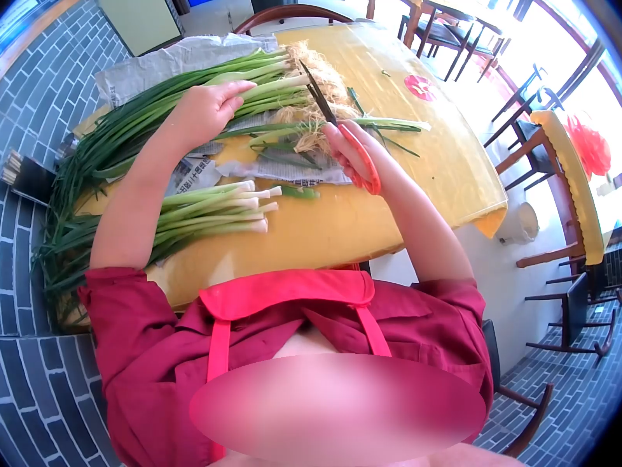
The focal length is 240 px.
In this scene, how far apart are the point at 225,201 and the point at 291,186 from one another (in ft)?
0.371

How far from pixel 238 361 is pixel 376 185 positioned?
0.241 meters

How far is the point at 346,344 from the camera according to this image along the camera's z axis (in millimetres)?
211

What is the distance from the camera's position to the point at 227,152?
1.373ft

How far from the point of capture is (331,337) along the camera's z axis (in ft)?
0.724

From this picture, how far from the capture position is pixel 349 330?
21.9cm

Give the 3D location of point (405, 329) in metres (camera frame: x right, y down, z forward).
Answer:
(0.108, 0.107, 0.239)

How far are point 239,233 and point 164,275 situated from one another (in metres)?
0.168

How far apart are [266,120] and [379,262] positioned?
0.755 meters

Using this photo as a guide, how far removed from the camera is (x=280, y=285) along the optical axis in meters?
0.264

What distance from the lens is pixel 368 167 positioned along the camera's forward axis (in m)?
0.267

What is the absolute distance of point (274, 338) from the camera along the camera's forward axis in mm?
213

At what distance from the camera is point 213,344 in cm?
19.3

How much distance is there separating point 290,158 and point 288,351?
1.060 feet

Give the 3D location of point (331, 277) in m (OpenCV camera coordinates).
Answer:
(0.028, 0.059, 0.314)

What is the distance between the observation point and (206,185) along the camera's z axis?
1.315ft

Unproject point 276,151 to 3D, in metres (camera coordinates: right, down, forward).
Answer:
(-0.061, -0.150, 0.418)

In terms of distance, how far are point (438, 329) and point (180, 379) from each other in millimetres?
272
